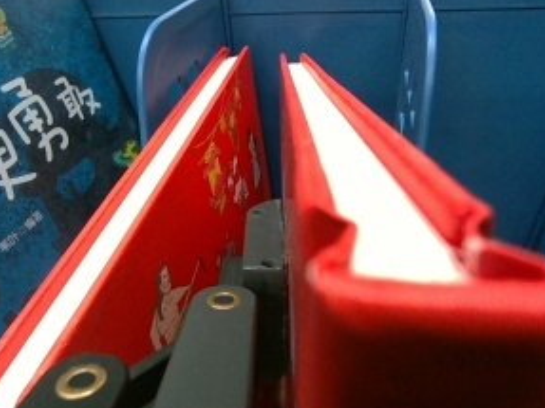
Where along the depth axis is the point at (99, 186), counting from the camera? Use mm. 201mm
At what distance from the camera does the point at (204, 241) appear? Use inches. 5.0in
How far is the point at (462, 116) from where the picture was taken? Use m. 0.194m
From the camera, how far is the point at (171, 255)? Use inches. 4.2in
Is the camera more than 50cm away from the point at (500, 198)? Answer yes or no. No
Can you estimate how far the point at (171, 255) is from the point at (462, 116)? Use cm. 15.5cm
